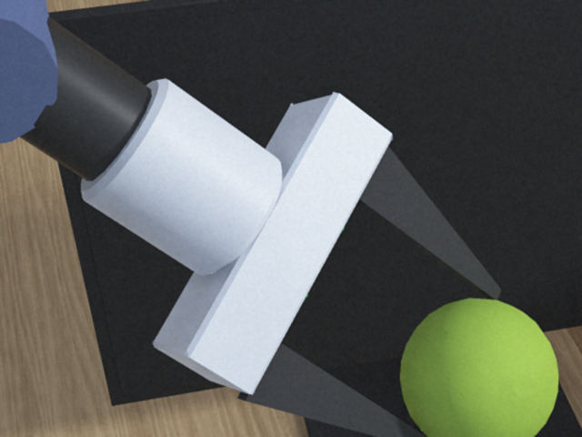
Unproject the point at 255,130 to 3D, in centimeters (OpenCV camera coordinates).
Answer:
(-2.0, -5.0, 59.2)

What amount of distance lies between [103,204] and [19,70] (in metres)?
0.066

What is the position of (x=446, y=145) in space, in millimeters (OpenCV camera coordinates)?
(93, -44, 629)

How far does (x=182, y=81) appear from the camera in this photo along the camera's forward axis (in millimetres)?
559

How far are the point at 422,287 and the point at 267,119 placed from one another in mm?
193

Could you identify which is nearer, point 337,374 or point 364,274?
point 364,274

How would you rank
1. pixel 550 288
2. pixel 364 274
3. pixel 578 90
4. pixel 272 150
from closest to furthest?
pixel 272 150 → pixel 578 90 → pixel 364 274 → pixel 550 288

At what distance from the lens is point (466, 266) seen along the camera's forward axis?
510mm

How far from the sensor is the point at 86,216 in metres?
0.611

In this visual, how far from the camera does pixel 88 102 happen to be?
1.343 ft

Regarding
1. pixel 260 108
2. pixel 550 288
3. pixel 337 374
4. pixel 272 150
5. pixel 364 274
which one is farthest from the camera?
pixel 337 374

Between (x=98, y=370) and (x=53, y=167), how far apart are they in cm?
28.3

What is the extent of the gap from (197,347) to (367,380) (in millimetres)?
486

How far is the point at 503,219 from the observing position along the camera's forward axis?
0.686 meters

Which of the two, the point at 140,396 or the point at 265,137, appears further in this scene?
the point at 140,396

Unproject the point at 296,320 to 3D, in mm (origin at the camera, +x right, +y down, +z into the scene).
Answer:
(3, 70, 714)

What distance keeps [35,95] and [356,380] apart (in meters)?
0.550

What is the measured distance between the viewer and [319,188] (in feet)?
1.486

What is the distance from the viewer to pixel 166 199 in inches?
16.55

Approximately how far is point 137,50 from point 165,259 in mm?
156

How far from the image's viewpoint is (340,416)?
0.478 m

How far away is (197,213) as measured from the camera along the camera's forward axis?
425 mm

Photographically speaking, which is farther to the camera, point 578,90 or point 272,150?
point 578,90
